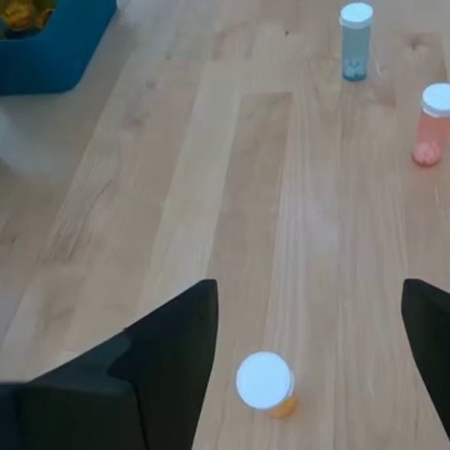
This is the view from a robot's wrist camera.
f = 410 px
[request] A vertical line starts at the photo's centre and slides sideways. To reach a side edge without ever crossing the blue bottle located at (354, 69), which way should it slide, right or left?
[reply] Left
[request] To grab the pink bottle located at (443, 95) from the side while staying clear of the blue bottle located at (354, 69), approach from its right or left side, camera's view?
[reply] Right
